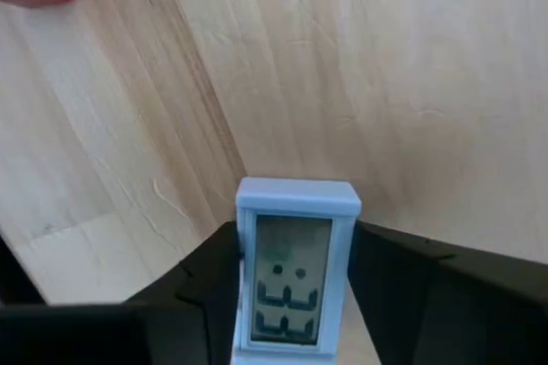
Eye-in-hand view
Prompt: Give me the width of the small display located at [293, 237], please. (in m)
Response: Roughly 0.02m.

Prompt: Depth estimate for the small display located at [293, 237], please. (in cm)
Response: Looks like 10cm.

